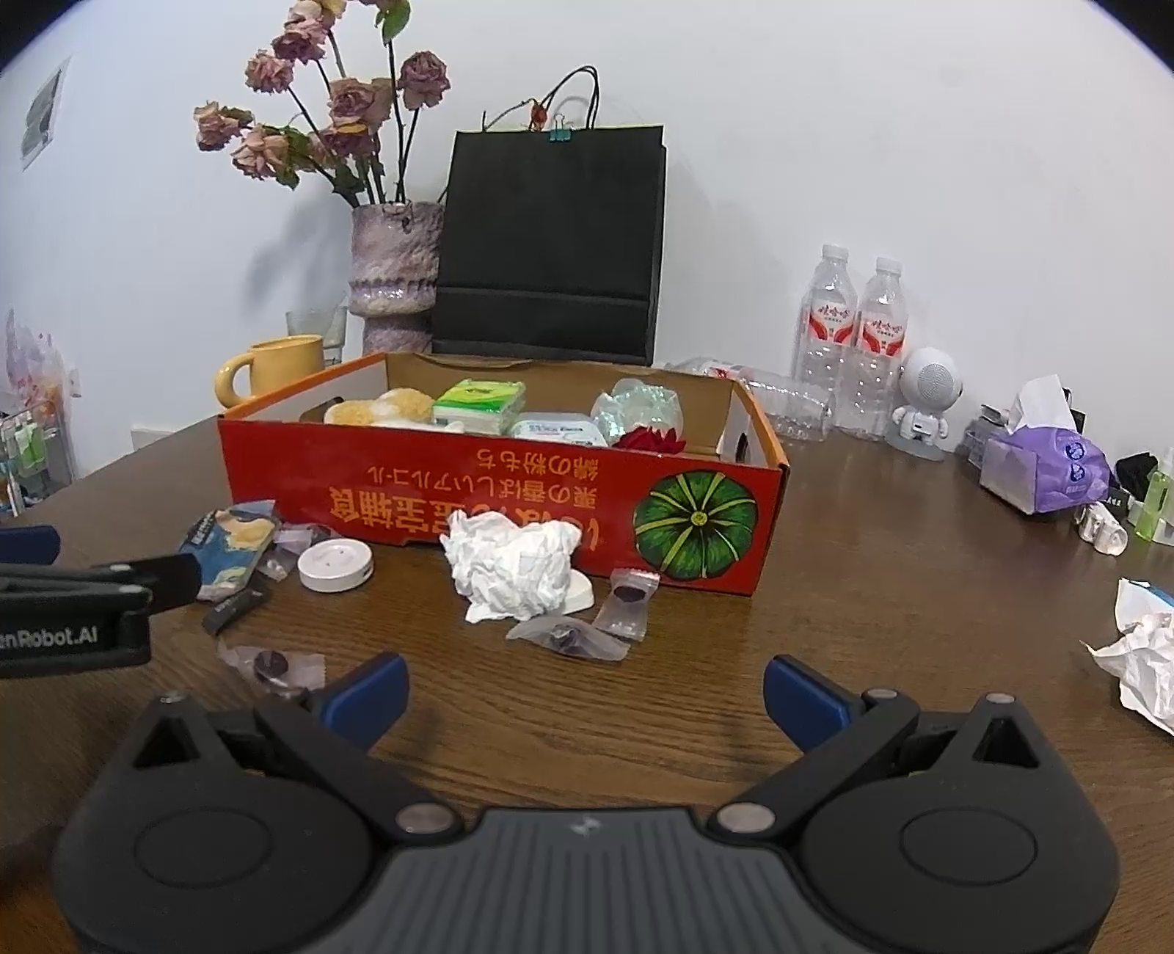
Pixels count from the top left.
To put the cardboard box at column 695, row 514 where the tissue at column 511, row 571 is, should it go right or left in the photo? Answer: left
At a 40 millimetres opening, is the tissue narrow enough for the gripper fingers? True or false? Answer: false
